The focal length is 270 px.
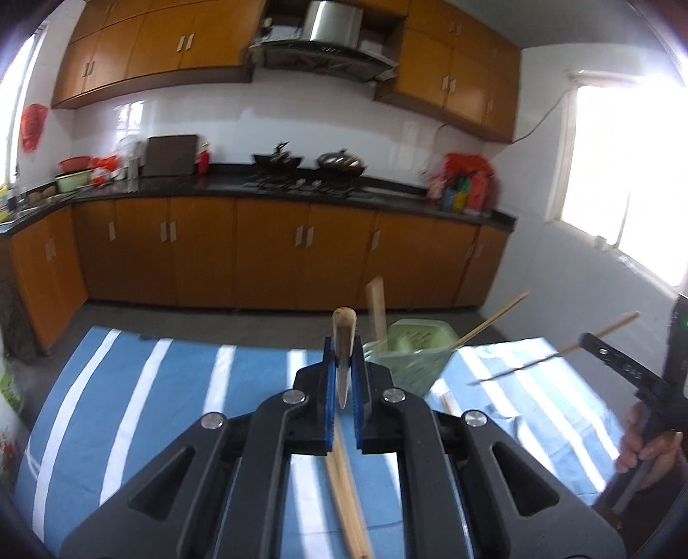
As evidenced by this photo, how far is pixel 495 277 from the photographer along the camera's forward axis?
1.926 m

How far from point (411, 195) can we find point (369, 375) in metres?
2.132

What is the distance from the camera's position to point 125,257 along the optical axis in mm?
1159

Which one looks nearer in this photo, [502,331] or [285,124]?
[285,124]

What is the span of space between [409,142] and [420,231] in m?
0.824

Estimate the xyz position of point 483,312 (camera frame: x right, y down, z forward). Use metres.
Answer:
(1.219, 0.276, 2.047)

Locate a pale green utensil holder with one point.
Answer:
(415, 353)

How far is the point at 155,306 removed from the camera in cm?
141.1

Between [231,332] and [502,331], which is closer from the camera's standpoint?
[231,332]

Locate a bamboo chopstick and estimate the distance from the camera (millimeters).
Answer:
[344,327], 103 millimeters

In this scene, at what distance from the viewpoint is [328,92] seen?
5.015 feet

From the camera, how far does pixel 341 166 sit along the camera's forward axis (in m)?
1.456

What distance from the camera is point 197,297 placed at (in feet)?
4.617

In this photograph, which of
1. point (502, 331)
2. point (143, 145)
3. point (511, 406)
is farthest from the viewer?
point (502, 331)

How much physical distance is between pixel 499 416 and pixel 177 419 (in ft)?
1.804

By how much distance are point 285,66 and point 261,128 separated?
485 mm

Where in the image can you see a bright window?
(628, 172)

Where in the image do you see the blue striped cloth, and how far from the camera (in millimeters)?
(181, 387), 341 millimeters

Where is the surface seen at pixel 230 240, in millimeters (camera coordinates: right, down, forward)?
(-602, -217, 1310)

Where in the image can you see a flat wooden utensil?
(376,308)

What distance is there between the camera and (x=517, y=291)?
5.578 ft

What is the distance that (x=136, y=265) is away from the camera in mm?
1201
